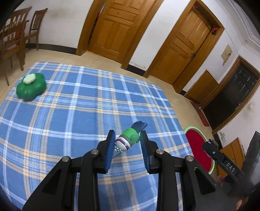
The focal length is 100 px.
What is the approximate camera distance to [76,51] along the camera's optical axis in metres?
1.400

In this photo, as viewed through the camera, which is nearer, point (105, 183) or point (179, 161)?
point (179, 161)

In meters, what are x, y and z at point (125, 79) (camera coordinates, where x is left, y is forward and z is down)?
(0.012, 0.366, -0.105)

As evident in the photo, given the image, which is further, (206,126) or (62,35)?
(206,126)

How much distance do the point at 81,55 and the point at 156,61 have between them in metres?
1.374

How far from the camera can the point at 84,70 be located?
0.989 feet

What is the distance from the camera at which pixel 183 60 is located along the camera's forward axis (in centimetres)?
178.1

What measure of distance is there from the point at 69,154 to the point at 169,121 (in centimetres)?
29.7

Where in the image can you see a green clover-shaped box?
[30,88]

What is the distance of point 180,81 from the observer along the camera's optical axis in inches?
80.55

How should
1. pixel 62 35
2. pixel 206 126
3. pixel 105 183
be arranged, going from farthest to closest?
1. pixel 206 126
2. pixel 62 35
3. pixel 105 183

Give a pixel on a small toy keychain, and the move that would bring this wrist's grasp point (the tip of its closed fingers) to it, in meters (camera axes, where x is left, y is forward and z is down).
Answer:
[130, 138], offset (-0.002, -0.014, 0.003)

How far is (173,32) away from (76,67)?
5.496ft

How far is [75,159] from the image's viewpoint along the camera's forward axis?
68 mm

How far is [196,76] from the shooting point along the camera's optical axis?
5.767 feet

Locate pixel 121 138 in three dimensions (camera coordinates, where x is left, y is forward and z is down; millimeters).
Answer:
(9, 115, 38)

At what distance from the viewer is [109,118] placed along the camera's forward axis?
0.222 m

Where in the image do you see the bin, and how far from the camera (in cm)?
(197, 146), 40.9 cm

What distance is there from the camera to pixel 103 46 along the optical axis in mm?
1635

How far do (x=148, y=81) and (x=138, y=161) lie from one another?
69.03 inches

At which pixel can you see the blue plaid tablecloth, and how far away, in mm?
(73,105), 201 mm
